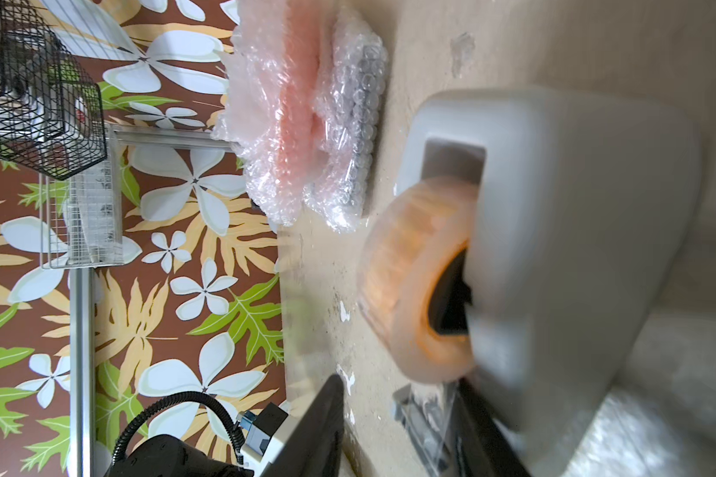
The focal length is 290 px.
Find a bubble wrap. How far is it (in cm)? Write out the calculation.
Pixel: (347, 107)
Endpoints: (319, 114), (376, 125)
Size in pixels = √((376 - 319)² + (125 - 114)²) = 58 px
Physical size ≈ 4.0 cm
Depth = focal length · physical size / size in pixels = 290 · 4.0 / 58 = 20.0 cm
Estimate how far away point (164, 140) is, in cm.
72.9
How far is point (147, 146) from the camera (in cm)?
72.6
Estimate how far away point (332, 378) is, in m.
0.092
